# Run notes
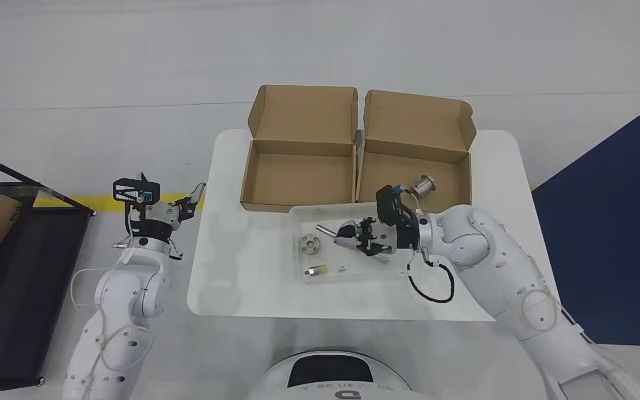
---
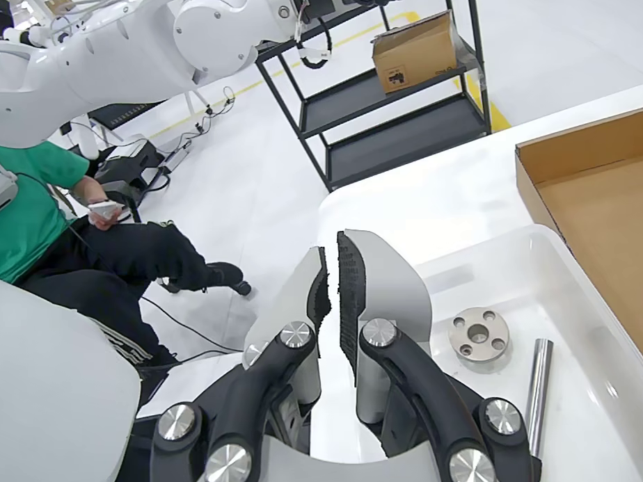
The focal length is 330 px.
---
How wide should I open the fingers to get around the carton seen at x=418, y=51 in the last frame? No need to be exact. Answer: Around 20cm across.
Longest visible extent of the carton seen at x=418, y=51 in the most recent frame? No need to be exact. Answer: Best guess, 31cm.
